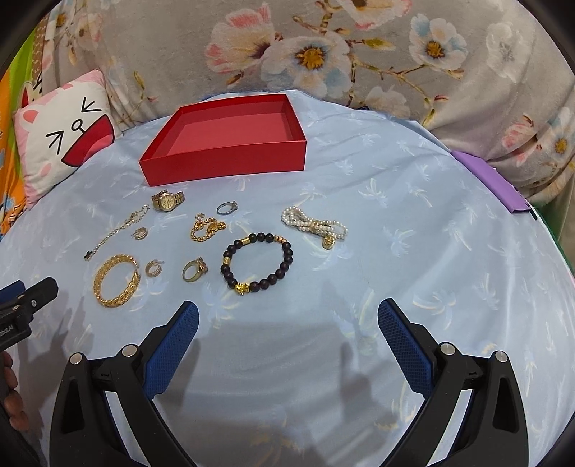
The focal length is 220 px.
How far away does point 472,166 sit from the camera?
1.311 feet

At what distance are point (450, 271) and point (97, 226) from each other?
434 millimetres

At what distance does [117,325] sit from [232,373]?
0.356 feet

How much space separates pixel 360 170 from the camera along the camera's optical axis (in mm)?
321

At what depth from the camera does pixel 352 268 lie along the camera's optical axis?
0.190 metres

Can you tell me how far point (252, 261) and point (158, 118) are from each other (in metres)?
0.613

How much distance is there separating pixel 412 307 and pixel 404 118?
536mm

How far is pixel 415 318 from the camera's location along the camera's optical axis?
0.151 m

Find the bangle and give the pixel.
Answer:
(117,280)

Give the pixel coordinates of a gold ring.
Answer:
(194, 269)

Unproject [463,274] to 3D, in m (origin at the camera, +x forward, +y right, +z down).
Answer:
(0.181, 0.186, 0.035)

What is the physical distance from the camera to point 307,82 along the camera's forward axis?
442 millimetres

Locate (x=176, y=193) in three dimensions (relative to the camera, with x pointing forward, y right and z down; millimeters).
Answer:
(246, -139, -59)

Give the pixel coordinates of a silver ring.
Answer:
(227,207)

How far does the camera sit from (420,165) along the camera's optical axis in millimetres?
340

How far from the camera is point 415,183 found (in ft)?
1.011

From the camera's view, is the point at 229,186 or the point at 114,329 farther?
the point at 229,186

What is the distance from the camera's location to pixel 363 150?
0.355 metres

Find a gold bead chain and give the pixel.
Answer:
[207, 228]

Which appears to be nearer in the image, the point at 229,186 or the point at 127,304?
the point at 127,304

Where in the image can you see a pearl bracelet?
(314, 224)

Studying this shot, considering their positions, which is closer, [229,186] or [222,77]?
[229,186]

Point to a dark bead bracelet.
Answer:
(257, 262)
